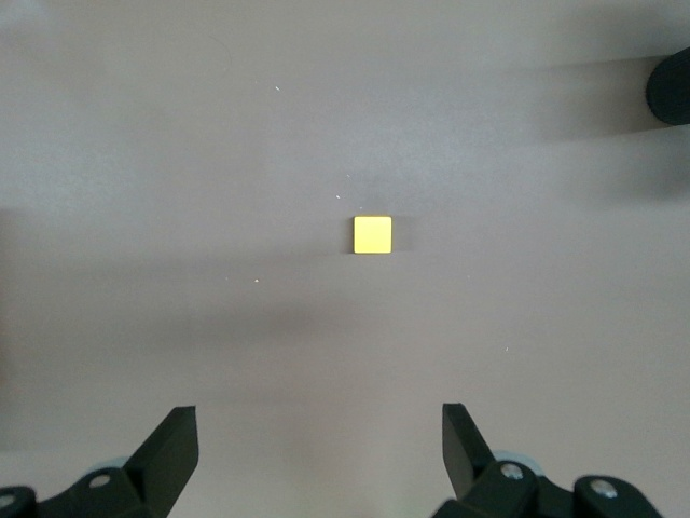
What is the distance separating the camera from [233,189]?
60.1 centimetres

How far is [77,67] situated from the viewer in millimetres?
577

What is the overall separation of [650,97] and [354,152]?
0.408 m

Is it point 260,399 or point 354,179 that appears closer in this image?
point 354,179

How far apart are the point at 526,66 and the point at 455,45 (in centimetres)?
10.1

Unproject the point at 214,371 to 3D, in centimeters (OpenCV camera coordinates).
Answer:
(-20.9, 17.3, 64.9)

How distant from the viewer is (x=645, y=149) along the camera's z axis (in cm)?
57.9

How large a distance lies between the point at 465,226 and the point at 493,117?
155mm

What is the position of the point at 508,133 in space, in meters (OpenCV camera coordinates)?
(0.224, -0.178, 0.580)

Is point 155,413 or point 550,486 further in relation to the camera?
point 155,413

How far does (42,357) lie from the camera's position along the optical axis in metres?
0.652

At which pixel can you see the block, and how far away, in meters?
[373,233], 0.559 meters

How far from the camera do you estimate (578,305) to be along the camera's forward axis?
61.9 cm

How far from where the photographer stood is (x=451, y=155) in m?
0.587

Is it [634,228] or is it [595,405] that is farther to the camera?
[595,405]

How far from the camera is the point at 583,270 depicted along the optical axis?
2.000ft

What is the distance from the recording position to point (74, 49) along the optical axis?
0.573 metres

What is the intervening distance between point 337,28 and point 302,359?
477 millimetres
